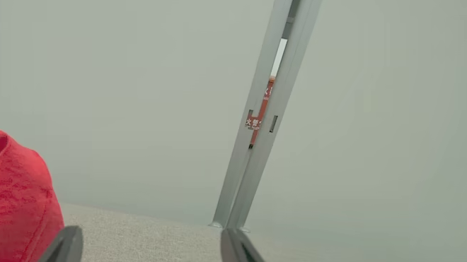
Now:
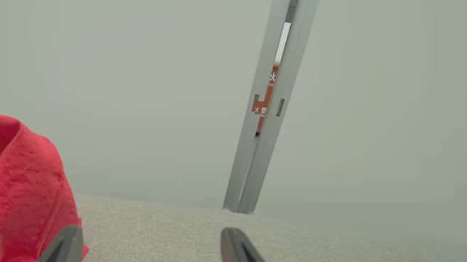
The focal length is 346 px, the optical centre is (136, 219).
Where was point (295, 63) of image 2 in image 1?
[291, 78]
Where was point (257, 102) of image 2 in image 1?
[251, 117]
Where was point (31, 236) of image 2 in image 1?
[15, 253]
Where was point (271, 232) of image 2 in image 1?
[262, 252]
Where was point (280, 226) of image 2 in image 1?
[271, 245]
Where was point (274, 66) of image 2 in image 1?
[270, 80]
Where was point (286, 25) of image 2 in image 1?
[282, 41]
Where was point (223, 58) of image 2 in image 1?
[219, 73]
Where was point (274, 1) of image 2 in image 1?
[271, 18]
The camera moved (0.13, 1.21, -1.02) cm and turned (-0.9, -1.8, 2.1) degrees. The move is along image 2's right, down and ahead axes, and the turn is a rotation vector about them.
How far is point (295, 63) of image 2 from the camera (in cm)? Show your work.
Match in image 1: (291, 78)
Lens distortion: small
Without the rotation = (291, 78) rotated by (0.9, 1.8, -2.1) degrees = (300, 64)
Disparity in x = 300 − 295 = 5 px, too small to triangulate
Depth ≈ 66.6 cm
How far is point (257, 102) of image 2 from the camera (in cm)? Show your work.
Match in image 1: (251, 117)
Lens distortion: small
Without the rotation = (251, 117) rotated by (0.9, 1.8, -2.1) degrees = (260, 105)
Disparity in x = 260 − 257 = 3 px, too small to triangulate
Depth ≈ 70.3 cm
